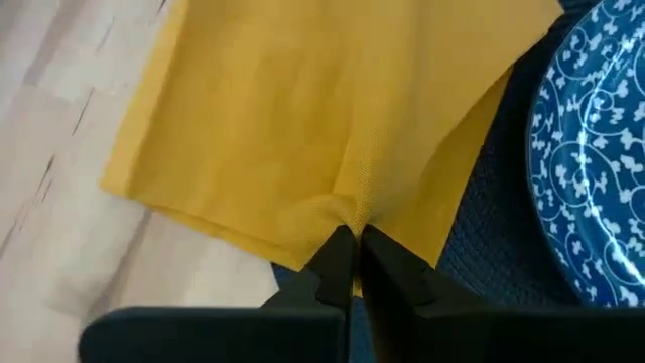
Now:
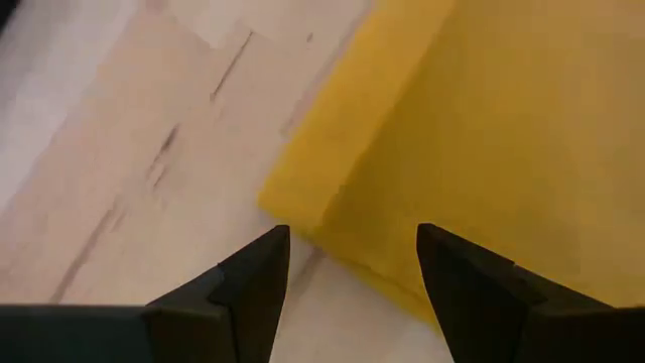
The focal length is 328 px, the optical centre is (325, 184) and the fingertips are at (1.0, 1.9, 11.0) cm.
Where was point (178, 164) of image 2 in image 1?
[58, 176]
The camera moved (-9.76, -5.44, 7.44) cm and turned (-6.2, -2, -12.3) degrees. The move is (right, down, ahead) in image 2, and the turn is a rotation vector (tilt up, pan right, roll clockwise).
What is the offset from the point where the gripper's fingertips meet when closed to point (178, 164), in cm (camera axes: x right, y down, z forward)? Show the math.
In image 1: (58, 176)
Lens distortion: small
With the camera's turn undone = (58, 176) rotated by (6.2, 2, 12.3) degrees = (83, 86)
Disparity in x = 83 - 178 = -95 px
Pixels from centre = 83 - 325 = -242 px
Depth = (focal length × move right - pixels from centre × move ahead) / disparity = (328 × (-9.76) - (-242) × 7.44) / (-95) = (-3201.28 - (-1800.48)) / (-95) = -1400.8 / (-95) = 14.7 cm
Right of the camera = (x - centre x) × depth / focal length = (178 - 325) × 14.7 / 328 = -6.6 cm
Down from the camera = (y - centre y) × depth / focal length = (164 - 184) × 14.7 / 328 = -0.9 cm
Offset = (right, down, depth) - fingertips = (-6.6, -0.9, 14.7) - (1.0, 1.9, 11.0) = (-7.6, -2.8, 3.7) cm
Between the fingers? no
